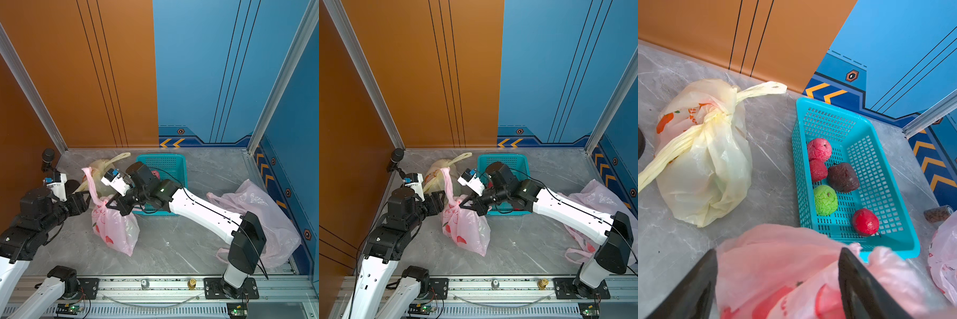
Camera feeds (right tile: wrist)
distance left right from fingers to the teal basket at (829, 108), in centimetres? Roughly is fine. To line the gripper up with the teal basket at (829, 108), it needs to move 13 centimetres to the right.
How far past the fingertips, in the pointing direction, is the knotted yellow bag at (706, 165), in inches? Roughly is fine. Only counting the approach direction, the knotted yellow bag at (706, 165) is forward of the fingertip plane by 7 inches.
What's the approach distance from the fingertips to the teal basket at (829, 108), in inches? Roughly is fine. The gripper's remaining advance to be level with the teal basket at (829, 108) is 17 inches.
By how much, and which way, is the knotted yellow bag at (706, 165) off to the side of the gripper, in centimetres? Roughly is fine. The TCP must translate sideways to align with the knotted yellow bag at (706, 165), by 11 centimetres to the left.
